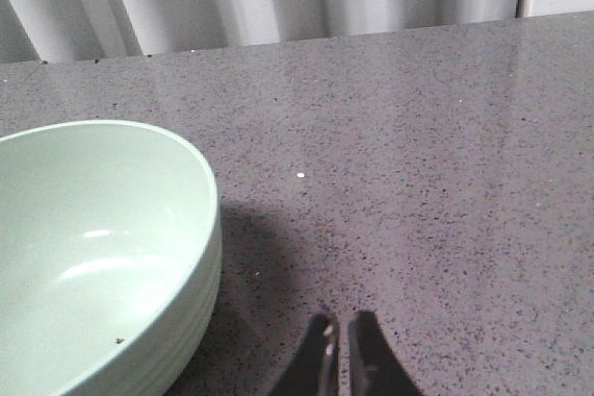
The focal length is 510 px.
Query: Find: distance between gripper tips and the bowl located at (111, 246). Answer in millimeters. Reply in plain English.
Result: 258 mm.
